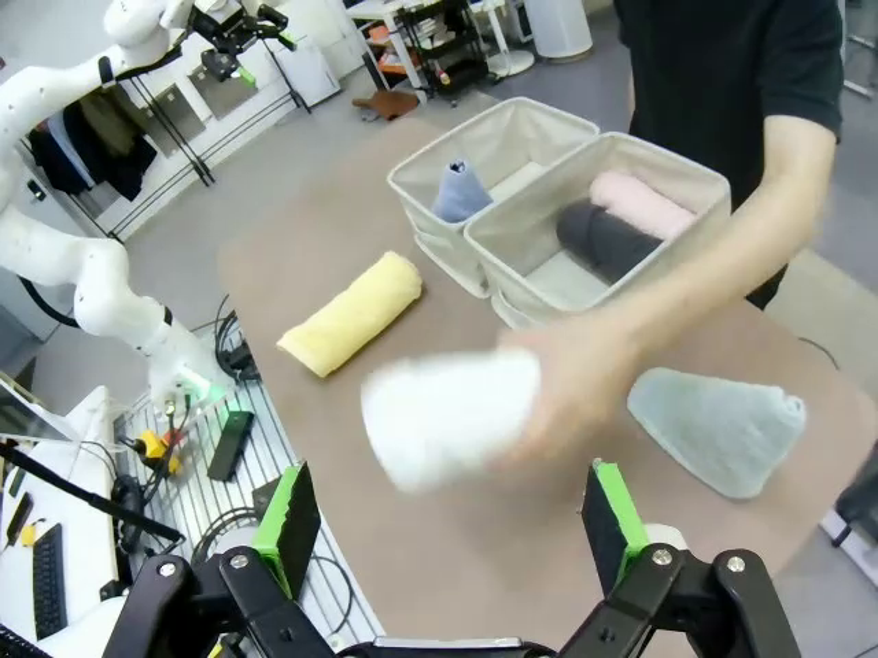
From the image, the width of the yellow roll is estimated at 8 centimetres.
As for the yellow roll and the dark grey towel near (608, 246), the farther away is the yellow roll.
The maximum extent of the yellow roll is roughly 21 centimetres.
